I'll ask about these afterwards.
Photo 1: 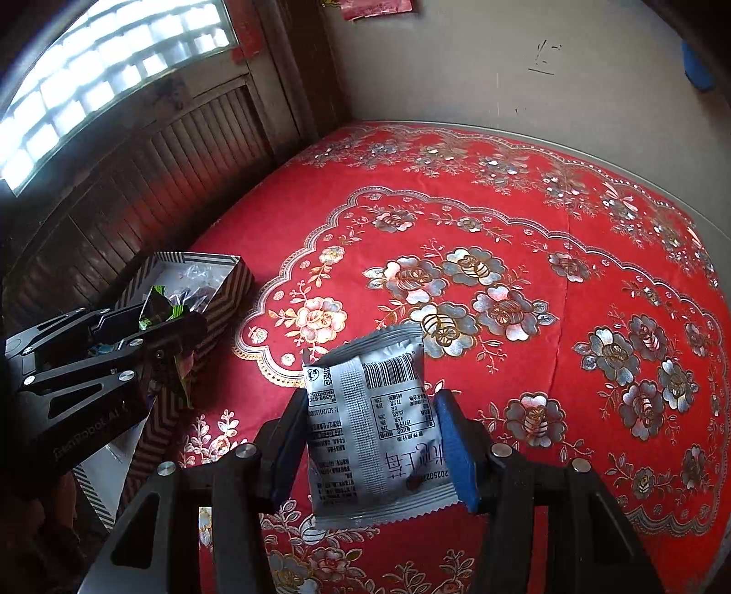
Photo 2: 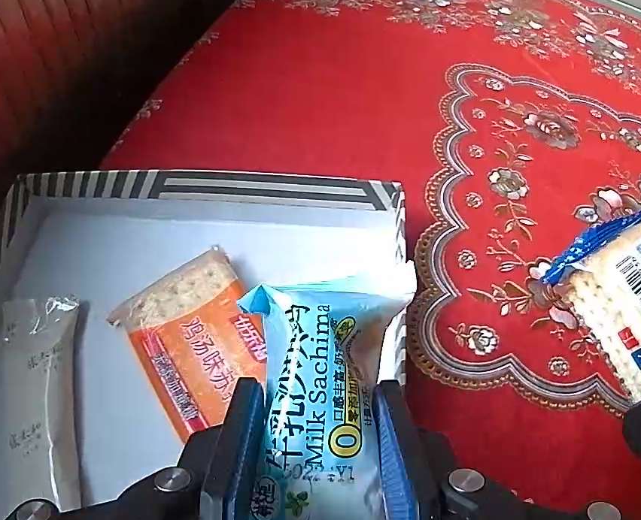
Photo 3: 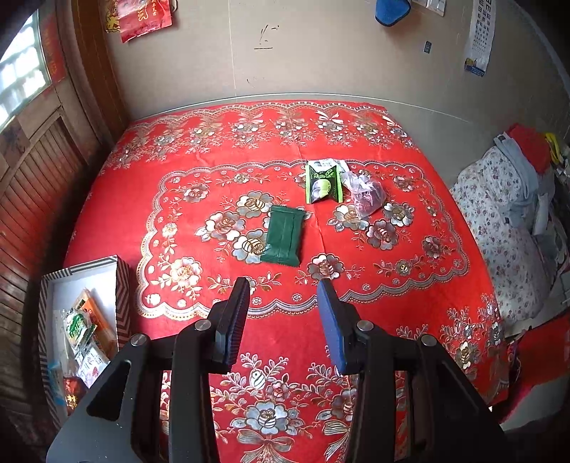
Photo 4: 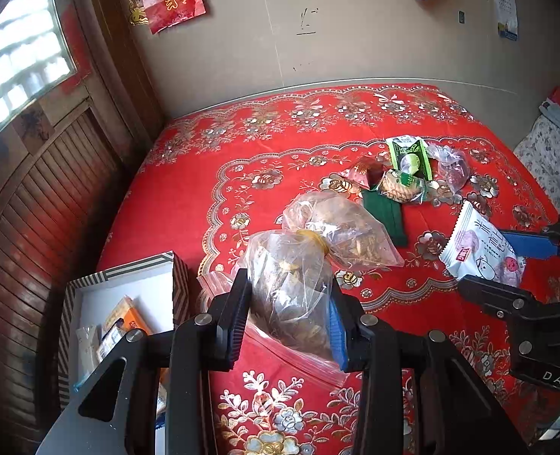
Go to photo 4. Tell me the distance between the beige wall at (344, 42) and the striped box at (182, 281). From the beige wall at (344, 42) to the striped box at (182, 281) it is 68.8 cm.
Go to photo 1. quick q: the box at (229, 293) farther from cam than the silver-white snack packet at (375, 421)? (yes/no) yes
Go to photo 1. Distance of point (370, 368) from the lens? Seen from the camera, point (370, 368) lies at a depth of 11.2 cm.
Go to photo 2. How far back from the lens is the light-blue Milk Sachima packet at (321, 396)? The light-blue Milk Sachima packet at (321, 396) sits 10.4 cm from the camera.
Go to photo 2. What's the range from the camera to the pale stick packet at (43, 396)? The z-distance from the camera to the pale stick packet at (43, 396) is 18.0 cm.
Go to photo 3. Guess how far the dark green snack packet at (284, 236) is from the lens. The dark green snack packet at (284, 236) has a depth from the camera of 31.1 cm.
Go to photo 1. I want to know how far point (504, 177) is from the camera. Point (504, 177) has a depth from the camera of 34.1 cm.
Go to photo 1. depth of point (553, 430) The camera sees point (553, 430) at a depth of 16.3 cm.
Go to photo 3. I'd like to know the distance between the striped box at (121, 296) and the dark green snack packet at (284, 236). Taking depth into account, the striped box at (121, 296) and the dark green snack packet at (284, 236) are 25.2 cm apart.
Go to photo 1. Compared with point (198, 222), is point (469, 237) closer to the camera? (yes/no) yes
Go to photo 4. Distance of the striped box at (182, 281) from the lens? Seen from the camera, the striped box at (182, 281) lies at a depth of 24.1 cm.
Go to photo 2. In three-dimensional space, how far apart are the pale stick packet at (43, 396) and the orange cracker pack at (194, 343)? From the pale stick packet at (43, 396) to the orange cracker pack at (194, 343) it is 8.0 cm.
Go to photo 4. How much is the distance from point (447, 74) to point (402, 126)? A straight line from point (447, 74) to point (402, 126) would be 49.3 cm long.
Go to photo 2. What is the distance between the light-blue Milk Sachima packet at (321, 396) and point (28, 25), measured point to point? The real-world distance between the light-blue Milk Sachima packet at (321, 396) and point (28, 25) is approximately 30.7 cm.
